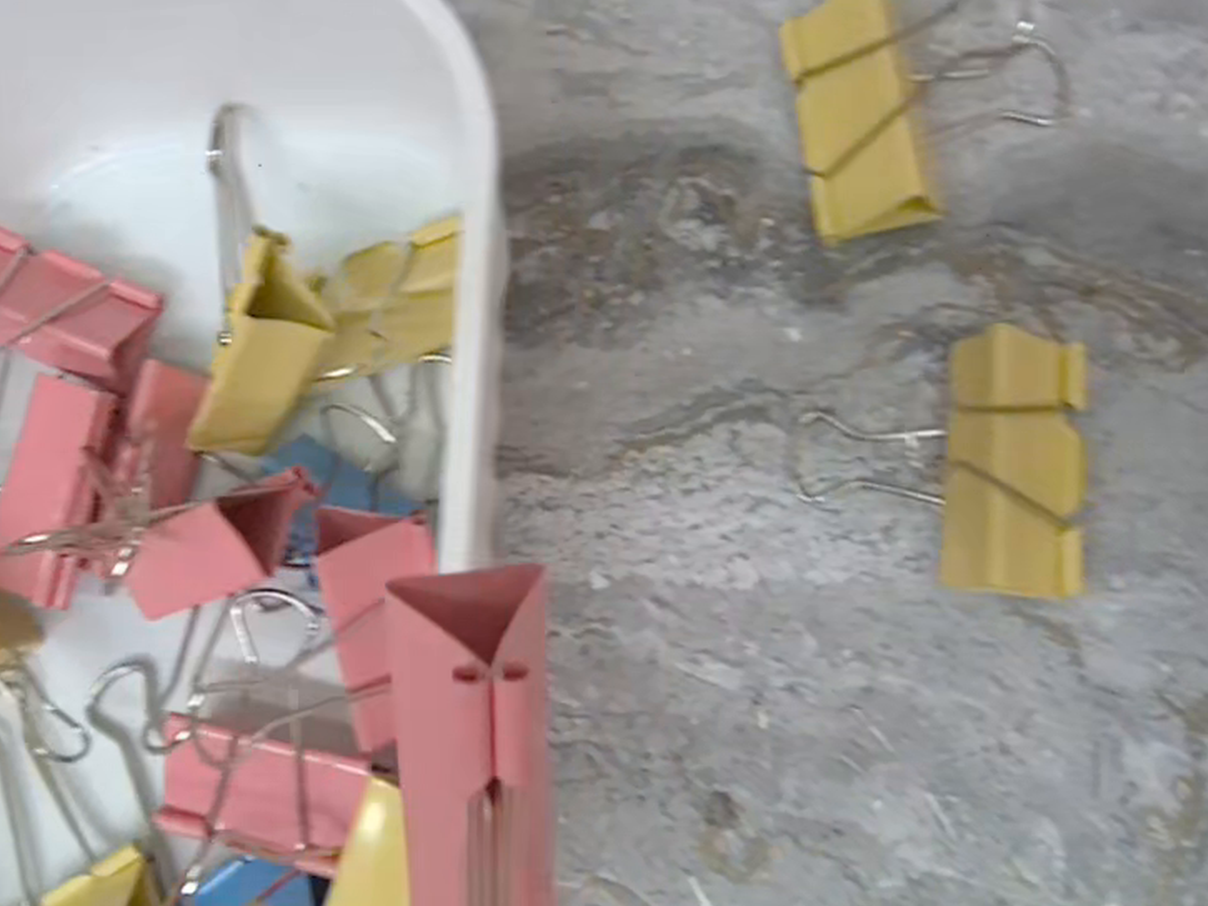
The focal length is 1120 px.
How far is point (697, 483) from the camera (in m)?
0.260
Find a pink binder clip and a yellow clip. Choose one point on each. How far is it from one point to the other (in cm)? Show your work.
Pink binder clip: pixel (9, 292), depth: about 27.9 cm
Yellow clip: pixel (275, 312), depth: about 25.4 cm
Difference in the image plane: about 7.1 cm
Depth difference = 27.9 - 25.4 = 2.5 cm
Distance = sqrt(difference in the image plane^2 + depth difference^2) = sqrt(7.1^2 + 2.5^2) = 7.5 cm
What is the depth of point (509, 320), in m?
0.276
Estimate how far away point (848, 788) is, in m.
0.243
